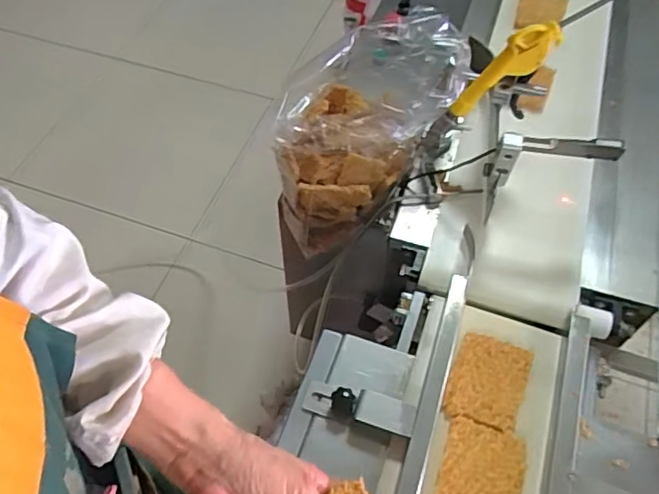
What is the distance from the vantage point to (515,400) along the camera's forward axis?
0.534m

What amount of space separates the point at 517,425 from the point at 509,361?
59 mm

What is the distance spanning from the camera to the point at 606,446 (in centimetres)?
51.7

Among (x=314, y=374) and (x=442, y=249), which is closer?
(x=314, y=374)

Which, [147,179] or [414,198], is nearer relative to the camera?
[414,198]

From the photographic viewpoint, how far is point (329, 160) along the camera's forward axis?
0.719m

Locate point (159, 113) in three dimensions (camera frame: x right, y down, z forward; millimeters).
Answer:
(-644, -505, 2134)

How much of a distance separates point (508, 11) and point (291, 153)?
497 millimetres

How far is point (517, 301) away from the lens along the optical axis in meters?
0.611

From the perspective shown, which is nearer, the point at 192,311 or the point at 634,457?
the point at 634,457

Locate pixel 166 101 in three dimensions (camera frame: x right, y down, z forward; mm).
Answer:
(-618, -546, 2127)

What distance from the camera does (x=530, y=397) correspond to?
561mm

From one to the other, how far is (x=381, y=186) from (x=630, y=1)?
18.47 inches

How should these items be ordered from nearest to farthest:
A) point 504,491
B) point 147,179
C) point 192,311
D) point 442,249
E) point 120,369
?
1. point 120,369
2. point 504,491
3. point 442,249
4. point 192,311
5. point 147,179

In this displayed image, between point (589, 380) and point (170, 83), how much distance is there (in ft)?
6.303

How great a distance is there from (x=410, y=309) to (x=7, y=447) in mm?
456

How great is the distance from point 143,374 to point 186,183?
1899 millimetres

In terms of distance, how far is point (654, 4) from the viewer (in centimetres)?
84.8

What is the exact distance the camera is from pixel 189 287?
1.521 meters

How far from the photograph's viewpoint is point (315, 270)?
871mm

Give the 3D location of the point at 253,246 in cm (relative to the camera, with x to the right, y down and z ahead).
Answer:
(-27.5, -0.3, 203.0)

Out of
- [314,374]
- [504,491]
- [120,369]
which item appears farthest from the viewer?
[314,374]

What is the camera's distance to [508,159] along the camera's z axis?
58.7 centimetres
